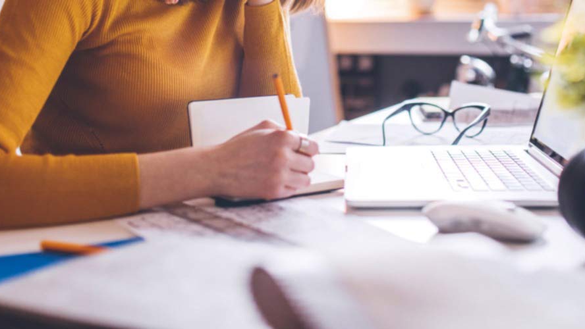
- Pick the nearer of the orange pencil located at x=70, y=248 and the laptop keyboard located at x=489, y=171.
- The orange pencil
- What's the spatial distance between the blue folder located at x=0, y=270 and the open notebook located at x=246, y=116? A rough figure will do. Don't use digits.
- Eighteen inches
- How far back from the lens is the open notebook located at x=246, y=116? A rough figure will do. Don't use digits.
- Forty-five inches
- In this picture, how far from the camera is the computer mouse located at x=485, y=220? A rough figure will do. Don't use digits.
- Thirty-two inches
- Taking depth into account, what's the distance between the computer mouse located at x=485, y=220 and the laptop keyboard located at x=489, y=171? A rough figure will do. Don't use digits.
- Ten inches
